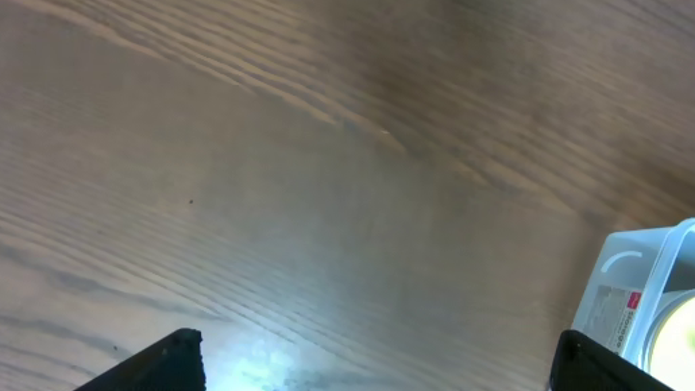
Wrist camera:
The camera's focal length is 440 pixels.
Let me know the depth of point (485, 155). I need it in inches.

roughly 14.6 inches

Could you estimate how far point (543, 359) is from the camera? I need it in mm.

roughly 359 millimeters

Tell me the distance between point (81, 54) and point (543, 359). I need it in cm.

roughly 46.2 centimeters

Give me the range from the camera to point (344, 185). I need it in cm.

roughly 36.7 centimeters

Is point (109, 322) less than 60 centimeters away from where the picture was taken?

yes

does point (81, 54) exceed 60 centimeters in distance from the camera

no

